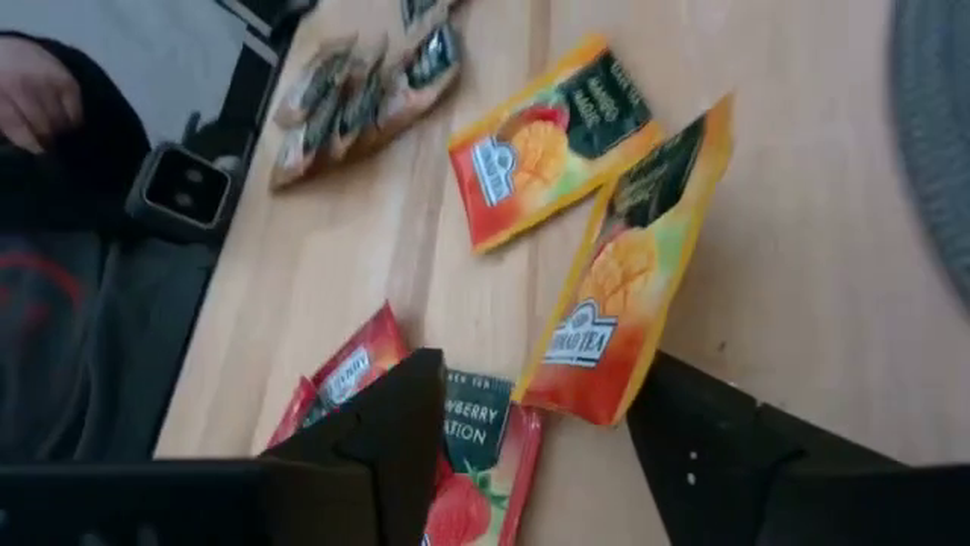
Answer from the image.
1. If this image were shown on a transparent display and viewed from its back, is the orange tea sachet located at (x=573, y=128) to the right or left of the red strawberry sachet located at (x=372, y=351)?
left
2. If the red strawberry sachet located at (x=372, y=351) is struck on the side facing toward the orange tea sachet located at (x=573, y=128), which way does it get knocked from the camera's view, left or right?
left
